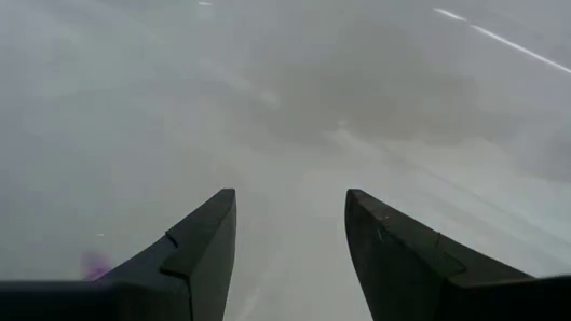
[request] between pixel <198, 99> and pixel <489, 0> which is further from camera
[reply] pixel <198, 99>
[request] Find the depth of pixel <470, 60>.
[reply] about 17.1 centimeters
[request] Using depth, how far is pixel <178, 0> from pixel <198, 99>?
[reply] about 5.6 centimeters
